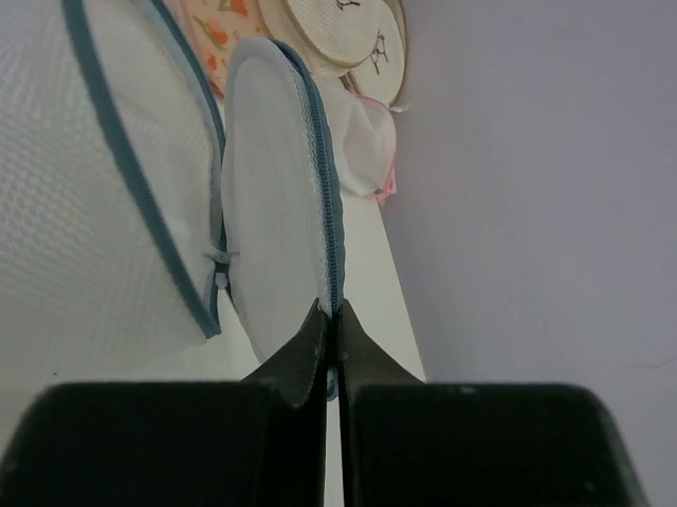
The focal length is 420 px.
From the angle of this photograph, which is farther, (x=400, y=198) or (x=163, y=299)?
(x=400, y=198)

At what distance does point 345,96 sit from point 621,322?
39.9cm

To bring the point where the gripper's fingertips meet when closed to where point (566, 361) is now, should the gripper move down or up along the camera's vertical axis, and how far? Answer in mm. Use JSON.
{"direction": "down", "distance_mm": 110}

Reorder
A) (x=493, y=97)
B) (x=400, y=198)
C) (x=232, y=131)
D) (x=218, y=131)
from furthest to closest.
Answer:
1. (x=400, y=198)
2. (x=493, y=97)
3. (x=218, y=131)
4. (x=232, y=131)

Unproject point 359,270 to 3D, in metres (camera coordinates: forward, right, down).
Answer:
(0.479, 0.026, 0.019)

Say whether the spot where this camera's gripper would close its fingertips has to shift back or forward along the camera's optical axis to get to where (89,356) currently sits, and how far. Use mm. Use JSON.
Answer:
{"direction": "forward", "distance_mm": 79}

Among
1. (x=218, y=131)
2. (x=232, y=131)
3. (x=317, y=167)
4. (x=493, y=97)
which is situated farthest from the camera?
(x=493, y=97)

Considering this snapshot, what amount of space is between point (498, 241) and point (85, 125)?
1.574ft

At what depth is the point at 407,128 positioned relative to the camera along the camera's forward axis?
0.632 meters

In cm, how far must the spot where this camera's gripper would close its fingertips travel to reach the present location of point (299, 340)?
4.2

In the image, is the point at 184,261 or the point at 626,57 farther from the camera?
the point at 626,57

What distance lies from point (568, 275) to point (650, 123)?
0.189 m

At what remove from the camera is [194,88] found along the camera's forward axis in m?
0.330

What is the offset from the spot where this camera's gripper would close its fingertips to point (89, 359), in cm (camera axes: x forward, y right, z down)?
(7.9, -13.5, 3.8)

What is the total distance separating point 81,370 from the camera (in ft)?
0.731

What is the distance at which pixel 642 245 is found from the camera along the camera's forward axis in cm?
45.7

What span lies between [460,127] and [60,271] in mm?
522

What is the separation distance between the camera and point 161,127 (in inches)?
11.83

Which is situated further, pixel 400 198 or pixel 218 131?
pixel 400 198

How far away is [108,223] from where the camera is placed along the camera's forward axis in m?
0.256

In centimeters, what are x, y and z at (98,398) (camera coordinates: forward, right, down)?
(3.4, -2.0, 1.2)

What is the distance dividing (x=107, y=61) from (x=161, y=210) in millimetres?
105

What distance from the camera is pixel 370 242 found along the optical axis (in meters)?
0.519

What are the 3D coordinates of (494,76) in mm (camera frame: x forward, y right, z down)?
(558, 215, -242)

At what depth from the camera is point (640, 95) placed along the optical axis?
461 mm

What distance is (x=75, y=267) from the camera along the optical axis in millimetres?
235

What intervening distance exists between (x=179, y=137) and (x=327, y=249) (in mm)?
224
